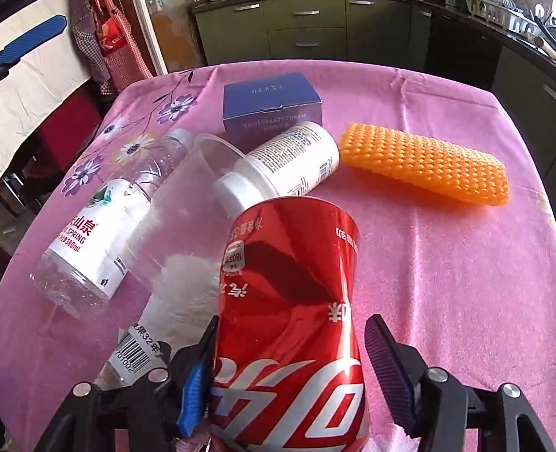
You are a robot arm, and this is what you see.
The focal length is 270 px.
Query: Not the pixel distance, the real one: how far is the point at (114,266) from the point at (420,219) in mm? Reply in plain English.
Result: Looks like 212 mm.
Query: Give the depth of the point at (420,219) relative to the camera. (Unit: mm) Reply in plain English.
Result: I'd estimate 181 mm.
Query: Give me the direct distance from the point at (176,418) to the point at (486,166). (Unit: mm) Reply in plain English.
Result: About 240 mm.
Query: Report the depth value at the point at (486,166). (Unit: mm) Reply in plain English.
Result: Close to 164 mm.
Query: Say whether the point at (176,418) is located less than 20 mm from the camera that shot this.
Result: Nope.
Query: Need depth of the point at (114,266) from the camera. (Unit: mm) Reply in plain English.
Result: 150 mm or so.
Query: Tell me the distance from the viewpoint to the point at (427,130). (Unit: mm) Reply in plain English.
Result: The camera is 249 mm from the point at (427,130).
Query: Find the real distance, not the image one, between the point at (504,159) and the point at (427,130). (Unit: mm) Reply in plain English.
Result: 93 mm
